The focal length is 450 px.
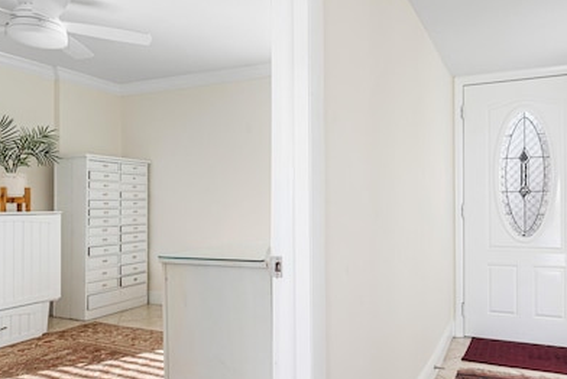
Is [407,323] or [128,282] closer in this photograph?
[407,323]

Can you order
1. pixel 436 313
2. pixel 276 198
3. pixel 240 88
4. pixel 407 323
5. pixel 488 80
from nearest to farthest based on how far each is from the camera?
1. pixel 276 198
2. pixel 407 323
3. pixel 436 313
4. pixel 488 80
5. pixel 240 88

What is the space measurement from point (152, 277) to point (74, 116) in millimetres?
1842

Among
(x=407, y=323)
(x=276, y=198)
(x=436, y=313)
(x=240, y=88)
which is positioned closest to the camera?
(x=276, y=198)

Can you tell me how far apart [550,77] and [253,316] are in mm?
3071

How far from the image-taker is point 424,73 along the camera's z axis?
8.72ft

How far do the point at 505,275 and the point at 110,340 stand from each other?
10.6ft

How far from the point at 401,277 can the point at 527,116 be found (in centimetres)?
208

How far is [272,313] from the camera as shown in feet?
4.37

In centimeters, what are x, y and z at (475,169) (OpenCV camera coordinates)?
(157, -16, 352)

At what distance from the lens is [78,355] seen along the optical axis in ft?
11.7

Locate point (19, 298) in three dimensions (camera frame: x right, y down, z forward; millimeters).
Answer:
(-2101, 889, 4000)

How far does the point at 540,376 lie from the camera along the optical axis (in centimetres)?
263

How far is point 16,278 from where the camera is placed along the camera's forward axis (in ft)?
13.1

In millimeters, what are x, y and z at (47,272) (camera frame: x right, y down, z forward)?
(-1997, 720, 4217)

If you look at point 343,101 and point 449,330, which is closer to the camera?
point 343,101

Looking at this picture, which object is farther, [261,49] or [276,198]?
[261,49]

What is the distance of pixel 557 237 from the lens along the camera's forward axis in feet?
10.5

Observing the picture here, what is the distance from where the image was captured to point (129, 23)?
3532 mm

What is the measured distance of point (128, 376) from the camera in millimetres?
3050

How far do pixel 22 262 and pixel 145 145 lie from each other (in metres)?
1.72

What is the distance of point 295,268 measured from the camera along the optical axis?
49.4 inches

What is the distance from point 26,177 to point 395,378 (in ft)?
13.1
